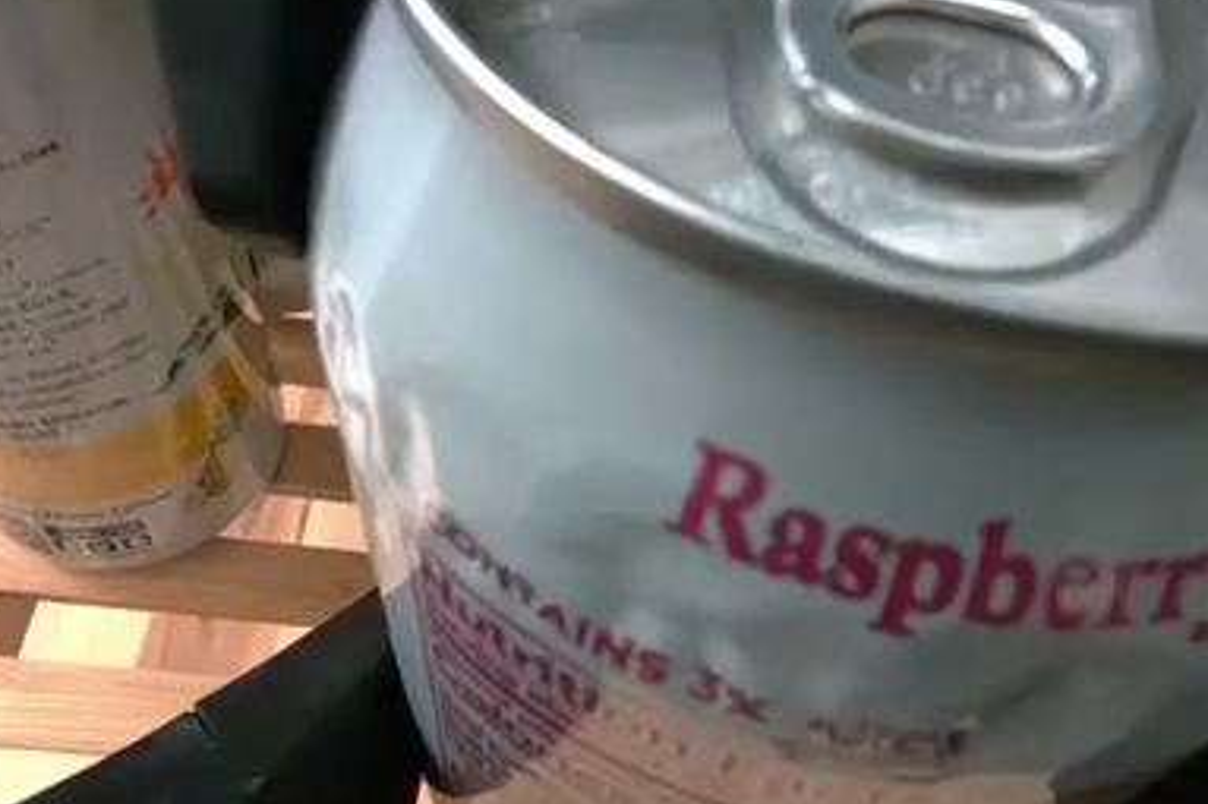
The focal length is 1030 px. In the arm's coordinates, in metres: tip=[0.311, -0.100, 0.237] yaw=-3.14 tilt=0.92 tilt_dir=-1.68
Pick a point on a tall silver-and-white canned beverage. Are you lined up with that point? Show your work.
Tall silver-and-white canned beverage: pixel (941, 234)
Spot straight below the gripper: (731, 631)
Gap right in the image ~ -0.003 m
Gap up in the image ~ -0.002 m
Image right, in the arm's axes = (cos(yaw), sin(yaw)) = (cos(-3.14), sin(-3.14)) = (-1.000, -0.002)
Image up, in the arm's axes = (-sin(yaw), cos(yaw)) = (0.002, -1.000)
Move = gap right * image right + gap up * image up = -0.003 * (-1.000, -0.002) + (-0.002) * (0.002, -1.000) = (0.003, 0.002) m
Target = tip + move = (0.311, -0.100) + (0.003, 0.002) = (0.314, -0.098) m
Distance to move = sqrt(0.003**2 + 0.002**2) = 0.004 m
Lined up (within 0.02 m)? 0.004 < 0.02, so yes
